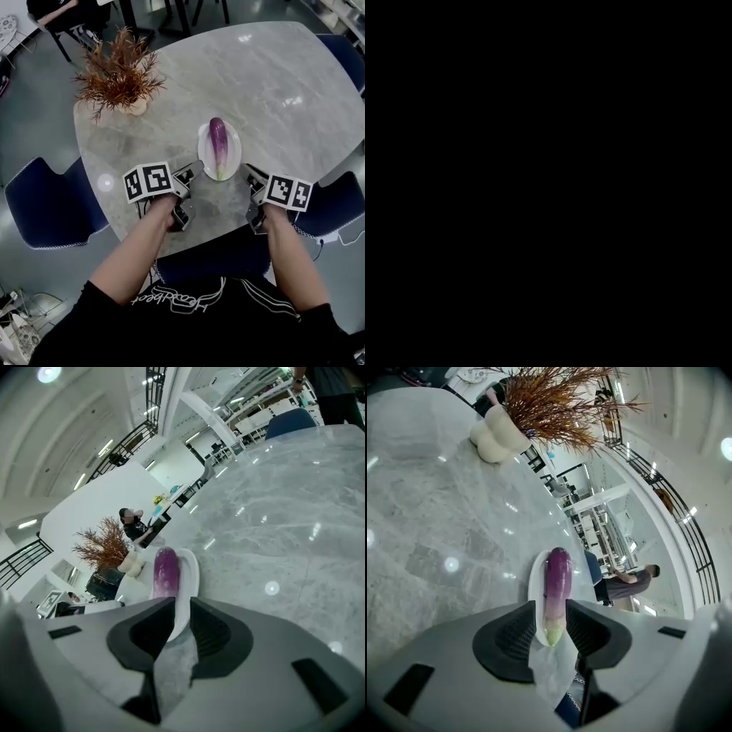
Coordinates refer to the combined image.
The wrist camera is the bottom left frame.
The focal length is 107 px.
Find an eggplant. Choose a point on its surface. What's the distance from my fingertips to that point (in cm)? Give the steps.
Where the fingertips would meet: pixel (175, 598), depth ≈ 10.7 cm
Eggplant: pixel (165, 573), depth ≈ 17.9 cm
Forward = object depth - fingertip depth = 17.9 - 10.7 = 7.2 cm
Right of the fingertips ≈ -2.1 cm
Down from the fingertips ≈ -0.9 cm
Total distance = sqrt(forward^2 + right^2 + down^2) = sqrt(7.2^2 + (-2.1)^2 + (-0.9)^2) = 7.6 cm
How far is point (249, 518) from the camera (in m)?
0.165
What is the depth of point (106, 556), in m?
0.334
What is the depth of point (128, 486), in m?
2.494
